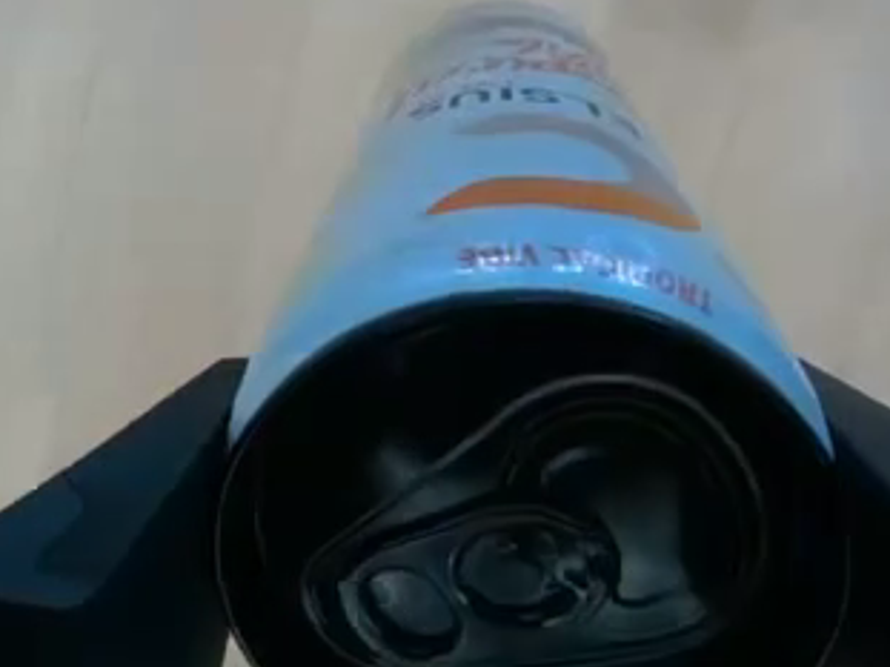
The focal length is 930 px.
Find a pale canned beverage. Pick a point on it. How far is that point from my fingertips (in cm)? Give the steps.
Where the fingertips would meet: pixel (452, 398), depth ≈ 11.0 cm
Pale canned beverage: pixel (533, 542), depth ≈ 7.6 cm
Forward = object depth - fingertip depth = 7.6 - 11.0 = -3.4 cm
Right of the fingertips ≈ 0.4 cm
Down from the fingertips ≈ 0.6 cm
Total distance = √(forward² + right² + down²) = √((-3.4)² + 0.4² + 0.6²) = 3.5 cm
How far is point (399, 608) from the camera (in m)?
0.077
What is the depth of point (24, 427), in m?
0.296
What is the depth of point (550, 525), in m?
0.075
